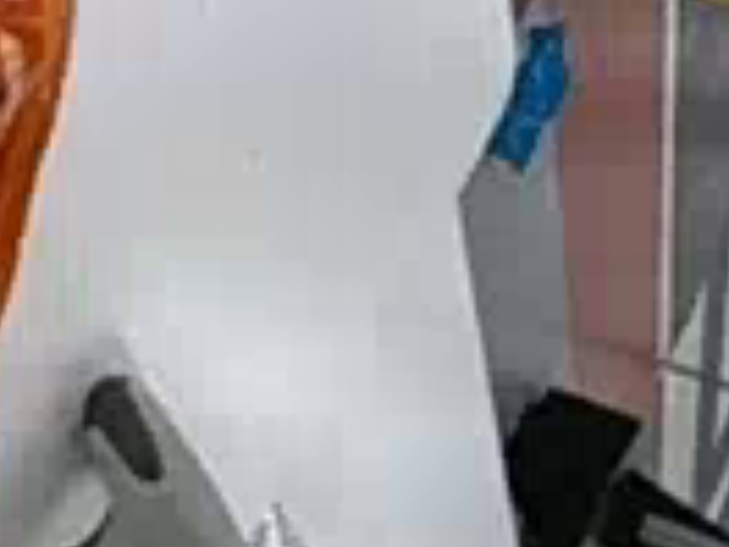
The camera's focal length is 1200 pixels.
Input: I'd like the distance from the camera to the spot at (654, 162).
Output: 4.39 m
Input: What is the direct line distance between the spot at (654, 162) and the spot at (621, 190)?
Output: 0.29 m
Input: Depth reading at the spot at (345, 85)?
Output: 0.57 m
